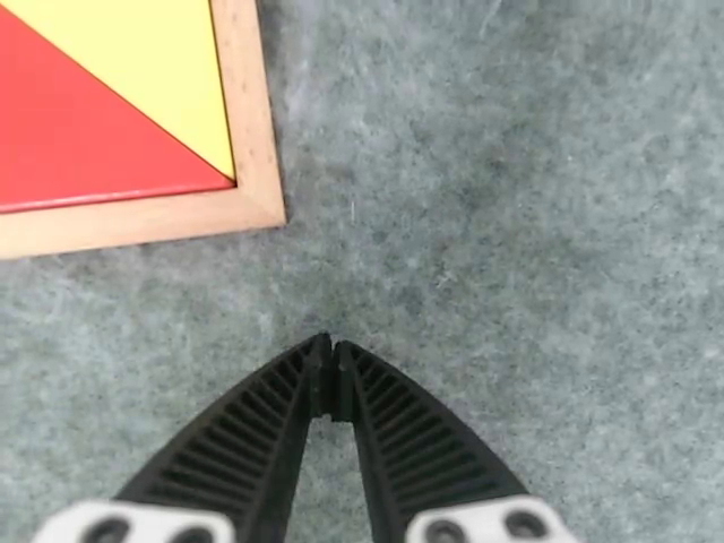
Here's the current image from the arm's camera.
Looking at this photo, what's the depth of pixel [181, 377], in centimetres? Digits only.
12.9

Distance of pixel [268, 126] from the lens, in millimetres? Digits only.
120

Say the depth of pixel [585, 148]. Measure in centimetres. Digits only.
14.0

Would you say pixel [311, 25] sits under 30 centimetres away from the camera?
yes

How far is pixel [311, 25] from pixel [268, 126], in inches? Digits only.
1.2

